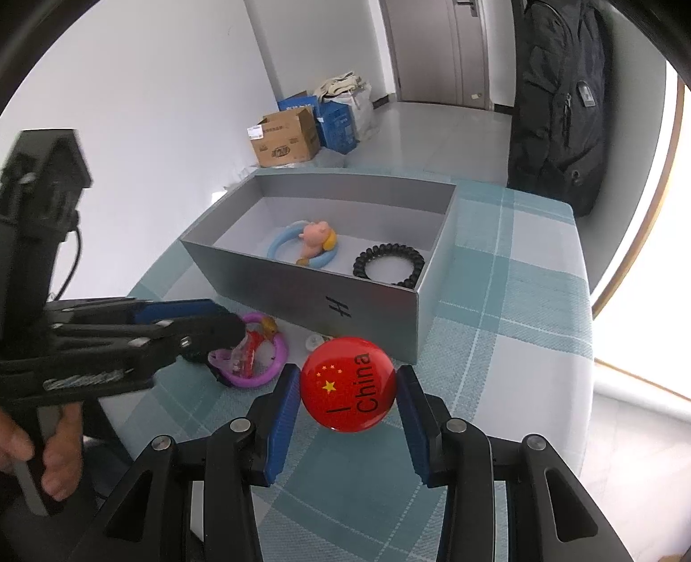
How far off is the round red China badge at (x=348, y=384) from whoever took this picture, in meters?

0.111 m

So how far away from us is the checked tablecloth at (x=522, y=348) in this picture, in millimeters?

139 mm

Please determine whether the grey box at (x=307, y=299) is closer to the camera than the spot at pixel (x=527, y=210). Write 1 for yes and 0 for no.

1

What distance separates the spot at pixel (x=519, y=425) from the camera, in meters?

0.109 m

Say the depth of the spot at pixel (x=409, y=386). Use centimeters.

9.8 cm

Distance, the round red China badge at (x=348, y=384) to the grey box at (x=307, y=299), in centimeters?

5.6 cm

